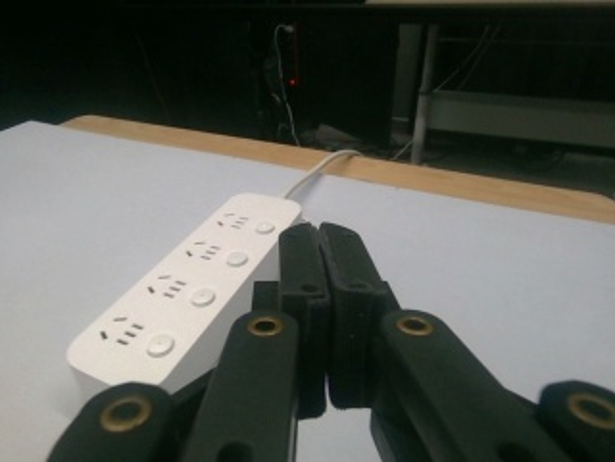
Seen from the camera, the spot at (200, 104) lies at a depth of 169.3 centimetres.
Along the camera's viewing axis, the spot at (125, 307) is 25.4 centimetres out.
Looking through the camera, the spot at (381, 174) is about 51.5 centimetres away.
Of the pair the spot at (333, 385) and the spot at (529, 285), the one farther out is the spot at (529, 285).
Along the camera's viewing axis, the spot at (33, 422) is 21.5 centimetres out.
